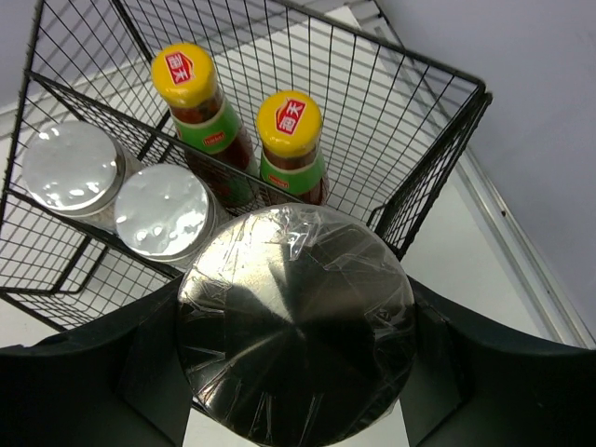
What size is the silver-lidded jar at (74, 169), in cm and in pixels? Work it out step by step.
Actual size ~ 6.0 cm
Edge pixels: (27, 149), (119, 188)
Size in pixels = sqrt((119 - 27)**2 + (188 - 149)**2) = 100 px
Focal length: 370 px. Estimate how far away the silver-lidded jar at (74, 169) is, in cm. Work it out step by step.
Depth = focal length * actual size / size in pixels = 370 * 6.0 / 100 = 22.2 cm
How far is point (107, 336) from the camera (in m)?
0.077
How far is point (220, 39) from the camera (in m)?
0.450
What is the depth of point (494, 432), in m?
0.066
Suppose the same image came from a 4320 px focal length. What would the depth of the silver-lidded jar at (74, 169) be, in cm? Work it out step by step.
Depth = focal length * actual size / size in pixels = 4320 * 6.0 / 100 = 259.2 cm
